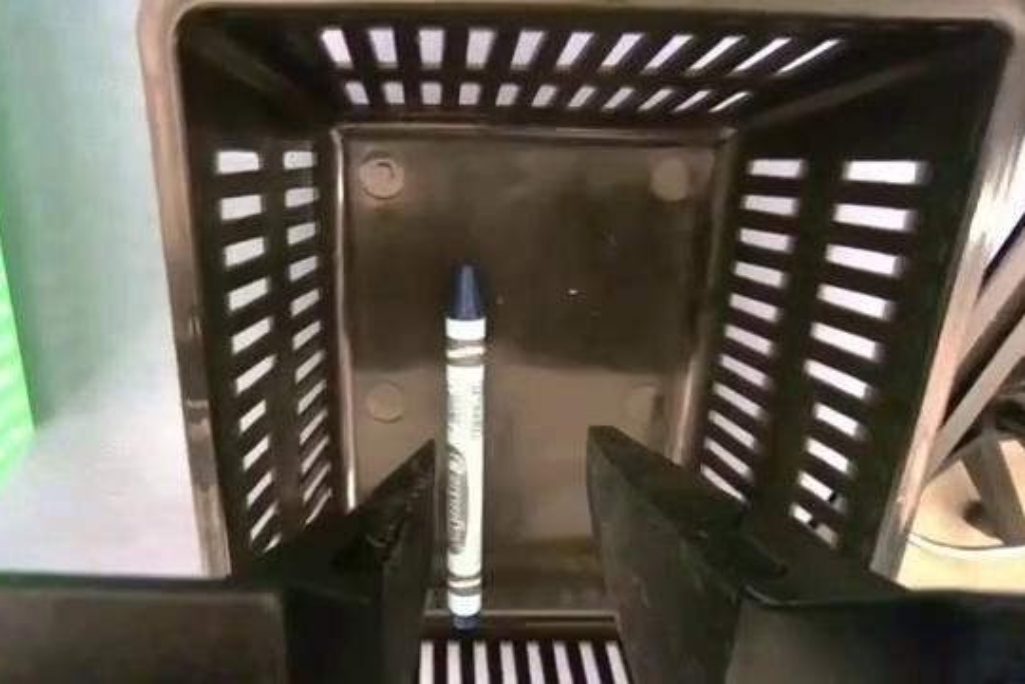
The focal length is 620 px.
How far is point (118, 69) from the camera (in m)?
0.129
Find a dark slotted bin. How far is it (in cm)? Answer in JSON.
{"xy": [707, 177], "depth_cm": 13.3}
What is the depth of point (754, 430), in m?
0.129
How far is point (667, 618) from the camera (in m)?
0.073
